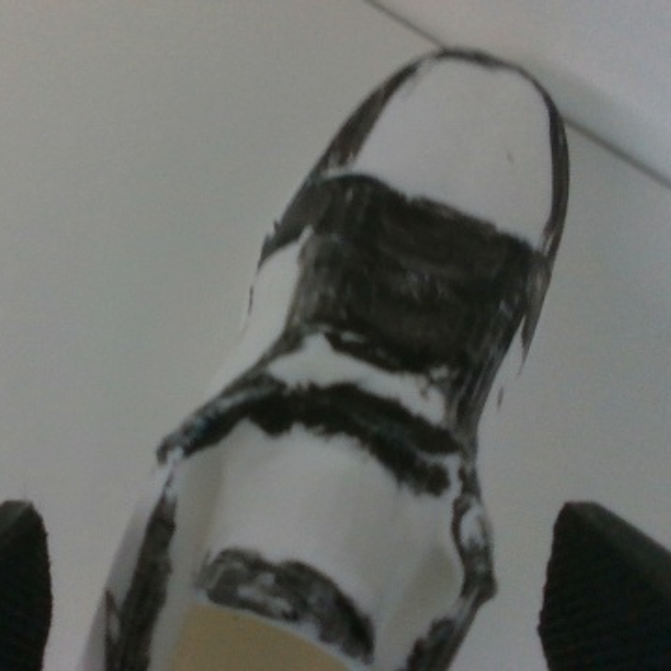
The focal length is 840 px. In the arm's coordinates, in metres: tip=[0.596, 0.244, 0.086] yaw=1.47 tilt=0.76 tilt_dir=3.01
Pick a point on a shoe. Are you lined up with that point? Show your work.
Shoe: at (306, 547)
Spot straight below the gripper: (295, 567)
Offset right in the image ≈ 0.000 m
Offset up in the image ≈ 0.000 m
Image right, in the arm's axes = (cos(yaw), sin(yaw)) = (cos(1.47), sin(1.47)) = (0.101, 0.995)
Image up, in the arm's axes = (-sin(yaw), cos(yaw)) = (-0.995, 0.101)
Move = offset right × image right + offset up × image up = 0.000 × (0.101, 0.995) + 0.000 × (-0.995, 0.101) = (0.000, 0.000) m
Target = tip + move = (0.596, 0.244) + (0.000, 0.000) = (0.596, 0.244) m
Length of the move = √(0.000² + 0.000²) = 0.000 m
Lined up (within 0.02 m)? 0.000 < 0.02, so yes
